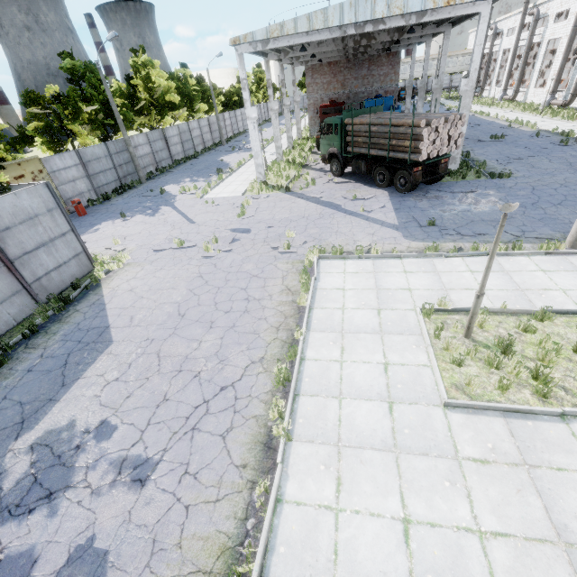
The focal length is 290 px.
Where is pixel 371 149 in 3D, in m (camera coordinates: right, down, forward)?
(4.81, -8.04, 16.66)

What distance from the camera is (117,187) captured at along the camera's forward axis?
24.9 m

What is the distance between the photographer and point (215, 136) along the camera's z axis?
4275 centimetres

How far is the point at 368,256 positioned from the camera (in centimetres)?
1073

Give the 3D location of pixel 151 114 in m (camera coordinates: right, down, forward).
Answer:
(-15.02, -19.06, 31.52)

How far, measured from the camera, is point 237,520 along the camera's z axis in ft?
15.0

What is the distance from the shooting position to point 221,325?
8.54 metres

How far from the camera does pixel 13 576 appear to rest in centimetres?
432

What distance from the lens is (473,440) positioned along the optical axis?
5.13 metres

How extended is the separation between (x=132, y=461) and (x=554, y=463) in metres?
7.37

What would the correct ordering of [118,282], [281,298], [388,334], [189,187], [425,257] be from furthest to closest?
1. [189,187]
2. [118,282]
3. [425,257]
4. [281,298]
5. [388,334]

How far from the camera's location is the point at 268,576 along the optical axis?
4.00m

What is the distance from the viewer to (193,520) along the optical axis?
463 cm

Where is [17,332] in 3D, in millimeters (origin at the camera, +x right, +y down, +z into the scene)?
(-8906, 1437, 9484)

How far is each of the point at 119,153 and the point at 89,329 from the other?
22047mm

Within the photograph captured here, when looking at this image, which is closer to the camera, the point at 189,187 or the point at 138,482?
the point at 138,482

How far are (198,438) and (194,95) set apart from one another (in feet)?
157

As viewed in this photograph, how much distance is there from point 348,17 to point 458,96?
206 feet

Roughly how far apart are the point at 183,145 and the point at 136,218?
21.2 metres

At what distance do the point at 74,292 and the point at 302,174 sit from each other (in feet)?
54.9

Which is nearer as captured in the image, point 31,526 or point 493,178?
point 31,526

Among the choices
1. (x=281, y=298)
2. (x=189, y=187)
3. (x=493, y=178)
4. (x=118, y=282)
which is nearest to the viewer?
(x=281, y=298)
